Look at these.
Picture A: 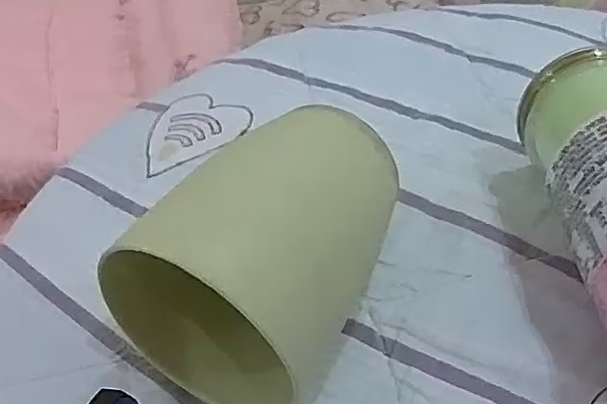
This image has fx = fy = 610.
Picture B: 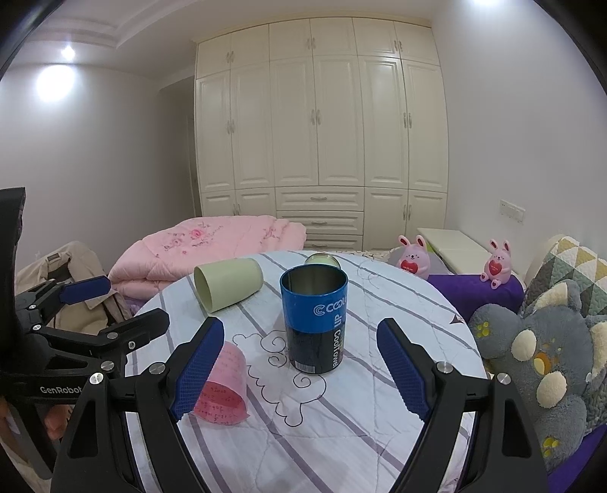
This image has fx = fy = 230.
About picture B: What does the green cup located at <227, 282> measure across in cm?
7.2
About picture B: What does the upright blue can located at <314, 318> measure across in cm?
6.0
